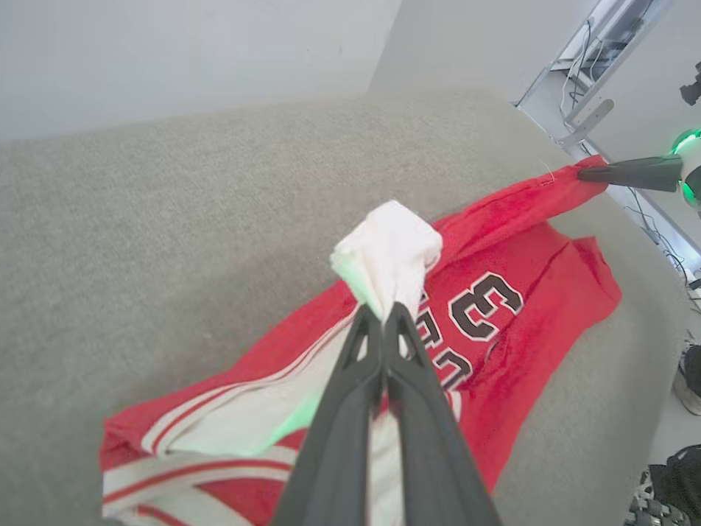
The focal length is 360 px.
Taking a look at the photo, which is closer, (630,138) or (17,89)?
(17,89)

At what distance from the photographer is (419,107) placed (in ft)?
1.511

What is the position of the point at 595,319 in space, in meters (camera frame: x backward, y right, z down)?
(-0.339, 0.243, 0.057)

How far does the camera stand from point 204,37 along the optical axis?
0.443m

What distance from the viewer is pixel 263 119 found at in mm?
360

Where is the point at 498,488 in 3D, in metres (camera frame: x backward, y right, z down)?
(-0.232, 0.097, 0.149)

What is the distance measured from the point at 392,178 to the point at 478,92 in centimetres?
31.0

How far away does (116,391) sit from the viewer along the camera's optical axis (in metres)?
0.197

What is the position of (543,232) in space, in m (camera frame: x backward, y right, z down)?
(-0.383, 0.213, -0.034)

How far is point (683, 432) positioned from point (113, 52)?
1289mm

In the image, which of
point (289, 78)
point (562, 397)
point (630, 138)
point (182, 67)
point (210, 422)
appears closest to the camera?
point (210, 422)

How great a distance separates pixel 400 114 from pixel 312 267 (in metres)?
0.266

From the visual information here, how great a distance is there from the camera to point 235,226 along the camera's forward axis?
10.71 inches

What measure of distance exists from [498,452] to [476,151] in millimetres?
343

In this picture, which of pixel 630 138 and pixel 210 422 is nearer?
pixel 210 422

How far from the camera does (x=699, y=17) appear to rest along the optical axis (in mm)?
907

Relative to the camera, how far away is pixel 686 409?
32.24 inches

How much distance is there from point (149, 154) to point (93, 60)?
19.7cm

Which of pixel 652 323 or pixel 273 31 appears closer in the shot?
pixel 652 323

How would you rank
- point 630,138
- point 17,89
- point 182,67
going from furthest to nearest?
point 630,138, point 182,67, point 17,89

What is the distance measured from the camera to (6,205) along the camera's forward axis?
0.242 m

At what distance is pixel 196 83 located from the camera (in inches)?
19.00

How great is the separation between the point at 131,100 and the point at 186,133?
7.74 inches
